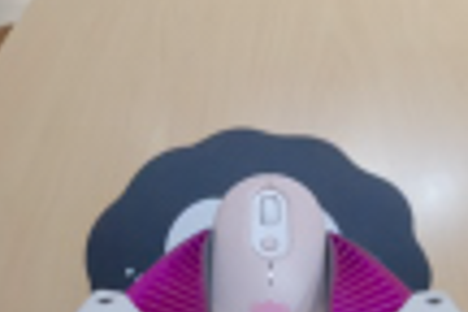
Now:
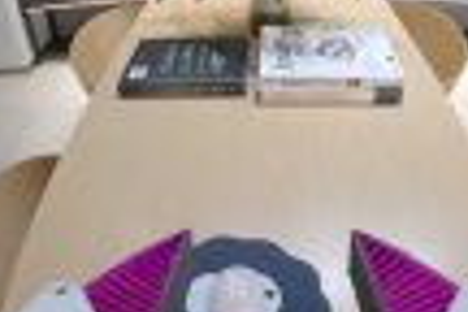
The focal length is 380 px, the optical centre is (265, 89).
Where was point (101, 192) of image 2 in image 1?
[60, 61]
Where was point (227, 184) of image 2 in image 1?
[254, 43]
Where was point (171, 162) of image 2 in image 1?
[168, 13]
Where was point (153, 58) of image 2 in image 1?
out of view
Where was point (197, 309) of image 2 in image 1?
hidden
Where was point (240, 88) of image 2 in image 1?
out of view
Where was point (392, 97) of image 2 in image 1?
out of view
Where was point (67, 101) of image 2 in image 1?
out of view
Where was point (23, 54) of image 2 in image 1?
out of view
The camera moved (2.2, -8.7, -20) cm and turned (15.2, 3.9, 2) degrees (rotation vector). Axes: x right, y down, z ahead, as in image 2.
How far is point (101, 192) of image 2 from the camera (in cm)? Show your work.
Same point in image 1: (60, 61)
Lens distortion: too large to triangulate
Depth ≈ 51.1 cm
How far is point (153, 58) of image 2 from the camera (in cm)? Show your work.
Same point in image 1: out of view, so can't triangulate
Depth ≈ 75.2 cm
